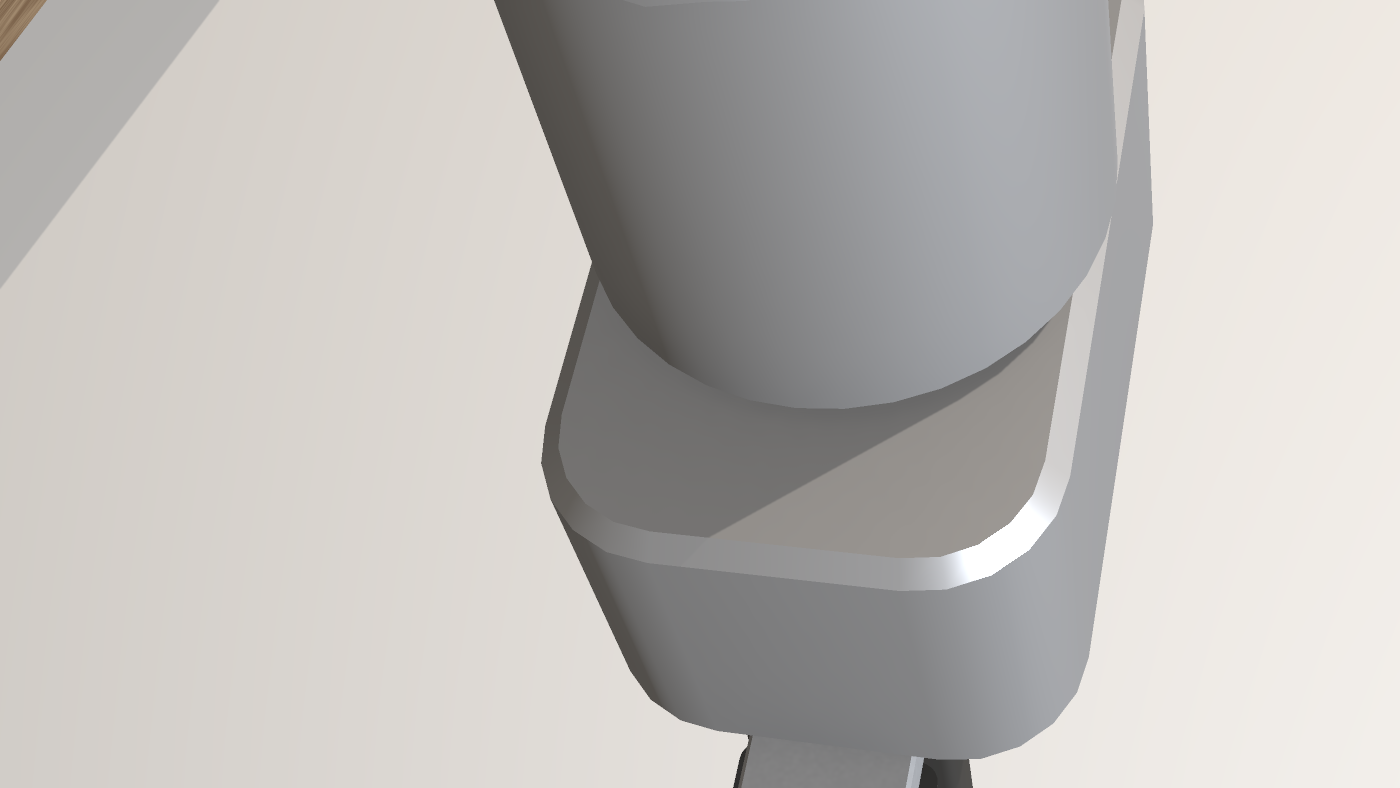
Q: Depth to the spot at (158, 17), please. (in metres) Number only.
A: 1.46
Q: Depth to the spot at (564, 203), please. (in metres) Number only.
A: 1.45
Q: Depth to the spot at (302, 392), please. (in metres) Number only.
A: 1.44
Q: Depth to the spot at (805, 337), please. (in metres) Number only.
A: 0.24
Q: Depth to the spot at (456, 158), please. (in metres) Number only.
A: 1.45
